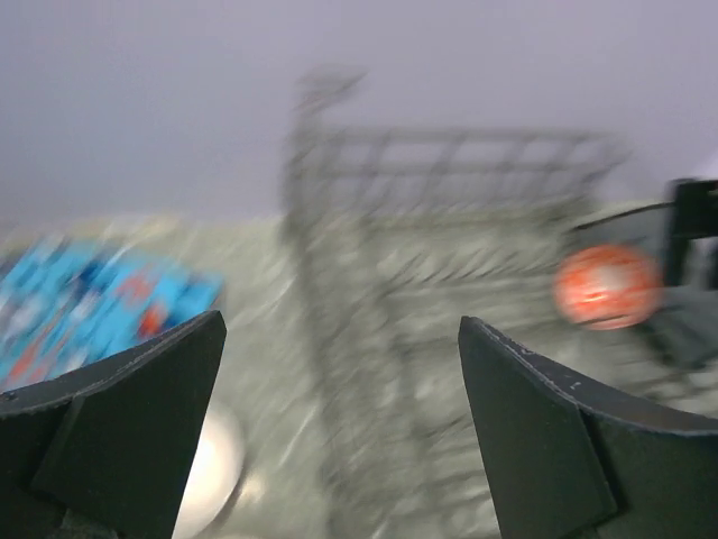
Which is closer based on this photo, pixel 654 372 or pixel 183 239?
pixel 183 239

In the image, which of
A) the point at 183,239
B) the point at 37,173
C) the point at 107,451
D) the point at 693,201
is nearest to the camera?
the point at 107,451

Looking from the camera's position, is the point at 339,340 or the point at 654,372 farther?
the point at 654,372

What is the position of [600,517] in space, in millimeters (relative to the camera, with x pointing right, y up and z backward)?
(38, -38, -68)

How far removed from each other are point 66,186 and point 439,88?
0.464 m

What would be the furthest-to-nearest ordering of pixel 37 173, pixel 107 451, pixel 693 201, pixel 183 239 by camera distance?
pixel 183 239 > pixel 37 173 > pixel 693 201 > pixel 107 451

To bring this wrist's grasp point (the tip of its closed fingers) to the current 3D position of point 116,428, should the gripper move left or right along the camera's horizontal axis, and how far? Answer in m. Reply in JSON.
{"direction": "left", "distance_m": 0.041}

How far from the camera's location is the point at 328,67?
466 mm

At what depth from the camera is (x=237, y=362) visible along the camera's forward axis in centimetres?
54.1

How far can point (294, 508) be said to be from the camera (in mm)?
473

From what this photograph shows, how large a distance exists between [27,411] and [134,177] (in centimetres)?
54.2

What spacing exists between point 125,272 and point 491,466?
524 millimetres

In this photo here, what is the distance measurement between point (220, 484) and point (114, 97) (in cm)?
40.9

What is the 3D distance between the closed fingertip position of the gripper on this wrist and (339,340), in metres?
0.439

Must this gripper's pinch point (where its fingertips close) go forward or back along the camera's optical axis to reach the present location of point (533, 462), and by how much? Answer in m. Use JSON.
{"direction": "back", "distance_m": 0.060}

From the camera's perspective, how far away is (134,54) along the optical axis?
0.409 meters

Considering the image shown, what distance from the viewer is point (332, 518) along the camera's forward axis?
475 mm

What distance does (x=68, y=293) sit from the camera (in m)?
0.496

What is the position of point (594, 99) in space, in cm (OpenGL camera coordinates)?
(32.2, 23.5, -59.1)

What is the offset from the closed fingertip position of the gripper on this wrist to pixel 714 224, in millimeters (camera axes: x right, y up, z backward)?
(298, 57, -206)

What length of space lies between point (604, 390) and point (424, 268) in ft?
1.914

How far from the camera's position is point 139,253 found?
1.928ft

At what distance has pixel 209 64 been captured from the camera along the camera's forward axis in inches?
17.10

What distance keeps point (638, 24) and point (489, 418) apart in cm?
58.4

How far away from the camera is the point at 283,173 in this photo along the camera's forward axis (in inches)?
23.06

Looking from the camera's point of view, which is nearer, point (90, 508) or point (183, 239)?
point (90, 508)

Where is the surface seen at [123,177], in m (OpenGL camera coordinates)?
(-0.285, 0.115, -0.532)
